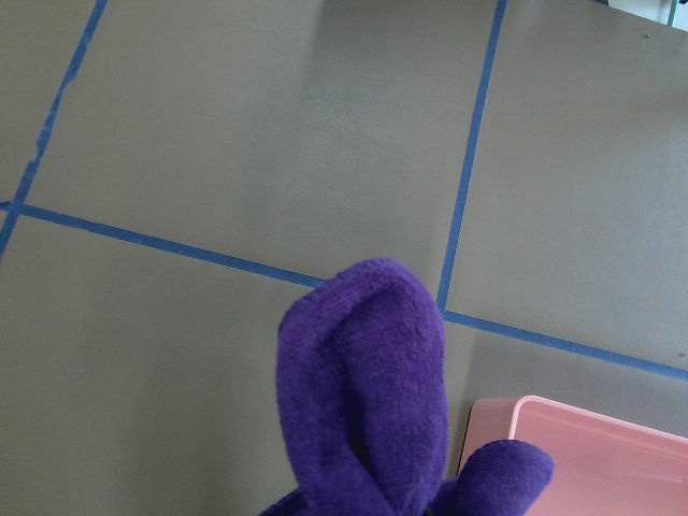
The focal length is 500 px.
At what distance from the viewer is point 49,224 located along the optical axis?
451 millimetres

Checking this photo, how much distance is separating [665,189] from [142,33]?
57.9cm

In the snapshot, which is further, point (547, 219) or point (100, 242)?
point (547, 219)

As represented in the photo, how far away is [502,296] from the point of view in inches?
19.61

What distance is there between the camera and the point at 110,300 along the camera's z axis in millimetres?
445

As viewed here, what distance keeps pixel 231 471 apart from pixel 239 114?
1.096 feet

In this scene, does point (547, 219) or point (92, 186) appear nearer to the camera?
point (92, 186)

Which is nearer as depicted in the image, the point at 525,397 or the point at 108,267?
the point at 525,397

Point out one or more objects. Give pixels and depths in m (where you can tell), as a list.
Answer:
- hanging cloth (366, 397)
- pink tray (582, 457): 0.474 m

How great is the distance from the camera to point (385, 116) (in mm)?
517

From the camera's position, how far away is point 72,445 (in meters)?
0.417

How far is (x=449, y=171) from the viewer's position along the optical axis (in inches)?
20.29

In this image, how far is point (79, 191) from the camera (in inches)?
18.10

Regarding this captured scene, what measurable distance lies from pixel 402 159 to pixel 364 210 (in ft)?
0.224

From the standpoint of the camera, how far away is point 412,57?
1.755 feet

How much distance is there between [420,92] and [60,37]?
364mm

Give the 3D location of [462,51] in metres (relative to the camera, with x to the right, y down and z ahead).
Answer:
(0.129, -0.225, 0.545)

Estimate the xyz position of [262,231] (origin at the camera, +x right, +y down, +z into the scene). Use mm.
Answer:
(-79, -24, 476)
